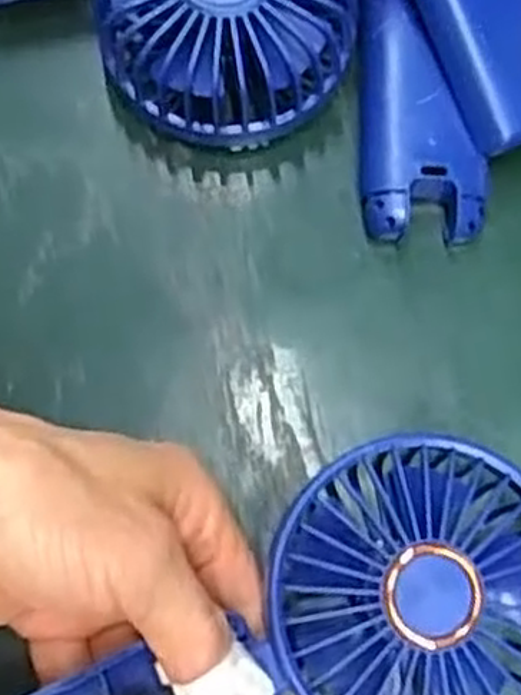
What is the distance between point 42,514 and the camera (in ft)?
0.764

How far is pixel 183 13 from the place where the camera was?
29.6 cm

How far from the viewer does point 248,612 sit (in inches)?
11.17

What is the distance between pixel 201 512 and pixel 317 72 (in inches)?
5.58

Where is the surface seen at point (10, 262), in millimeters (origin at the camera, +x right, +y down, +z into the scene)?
(-83, -29, 326)

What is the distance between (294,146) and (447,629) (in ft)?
0.557

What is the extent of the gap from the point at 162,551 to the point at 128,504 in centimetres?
1.4

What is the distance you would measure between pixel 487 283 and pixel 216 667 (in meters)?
0.156

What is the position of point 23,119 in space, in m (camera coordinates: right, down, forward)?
(-0.082, -0.079, 0.337)

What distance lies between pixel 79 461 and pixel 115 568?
28 mm

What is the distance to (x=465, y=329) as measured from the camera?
327mm

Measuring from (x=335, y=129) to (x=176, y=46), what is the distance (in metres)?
0.068

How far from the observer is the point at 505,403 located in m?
0.323

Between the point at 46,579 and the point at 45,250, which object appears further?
the point at 45,250

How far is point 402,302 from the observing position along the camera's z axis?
0.329m

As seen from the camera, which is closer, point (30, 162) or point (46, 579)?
point (46, 579)

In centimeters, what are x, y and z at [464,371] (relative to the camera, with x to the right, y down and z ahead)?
(6.9, 0.8, 32.5)

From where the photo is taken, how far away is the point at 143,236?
325 mm

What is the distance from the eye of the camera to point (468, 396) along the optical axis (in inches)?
12.74

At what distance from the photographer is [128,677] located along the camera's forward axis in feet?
0.883
